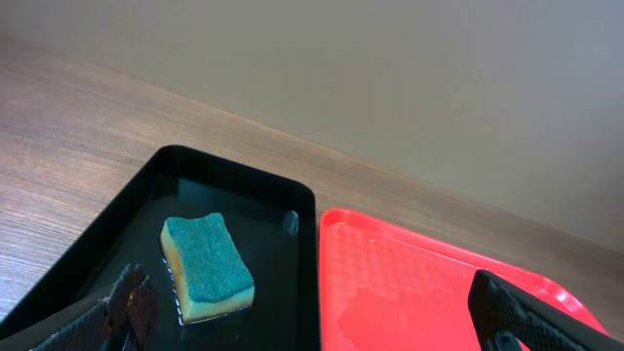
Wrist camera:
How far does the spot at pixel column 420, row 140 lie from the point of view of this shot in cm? 61.4
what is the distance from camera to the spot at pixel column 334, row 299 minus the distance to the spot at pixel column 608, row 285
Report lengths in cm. -26.2
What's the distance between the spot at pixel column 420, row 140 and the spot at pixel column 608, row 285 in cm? 42.8
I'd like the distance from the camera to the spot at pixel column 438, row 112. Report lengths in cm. 58.5
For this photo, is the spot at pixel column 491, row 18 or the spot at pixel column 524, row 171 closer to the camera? spot at pixel column 491, row 18
